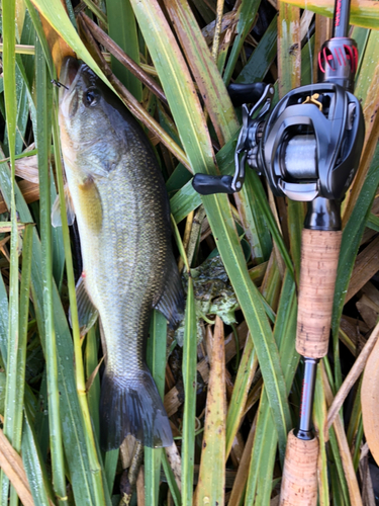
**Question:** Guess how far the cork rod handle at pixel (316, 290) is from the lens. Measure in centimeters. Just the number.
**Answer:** 28.7

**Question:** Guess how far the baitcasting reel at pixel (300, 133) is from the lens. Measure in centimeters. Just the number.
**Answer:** 26.2

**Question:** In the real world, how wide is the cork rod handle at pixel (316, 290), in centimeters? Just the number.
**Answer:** 2.3

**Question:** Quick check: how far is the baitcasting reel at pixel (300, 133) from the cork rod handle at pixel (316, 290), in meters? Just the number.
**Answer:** 0.101

